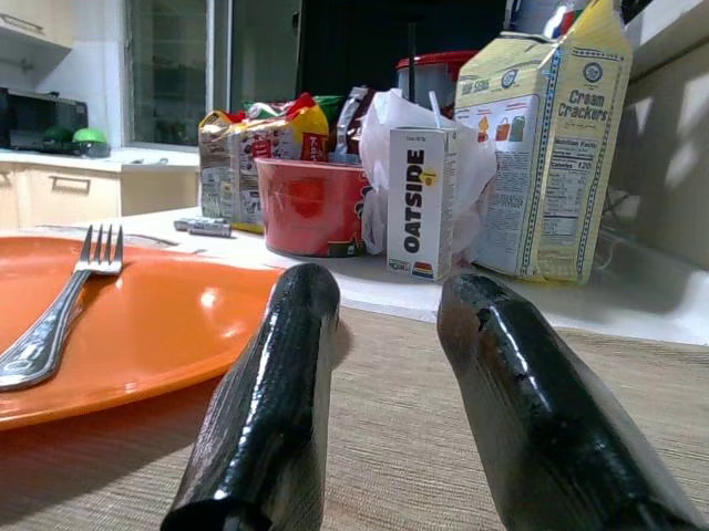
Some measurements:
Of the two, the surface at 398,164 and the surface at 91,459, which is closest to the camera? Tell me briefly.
the surface at 91,459
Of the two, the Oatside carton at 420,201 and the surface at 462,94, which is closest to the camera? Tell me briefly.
the Oatside carton at 420,201
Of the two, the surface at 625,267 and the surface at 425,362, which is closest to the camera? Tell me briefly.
the surface at 425,362
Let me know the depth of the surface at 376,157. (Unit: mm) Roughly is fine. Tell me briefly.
Roughly 369 mm from the viewpoint.
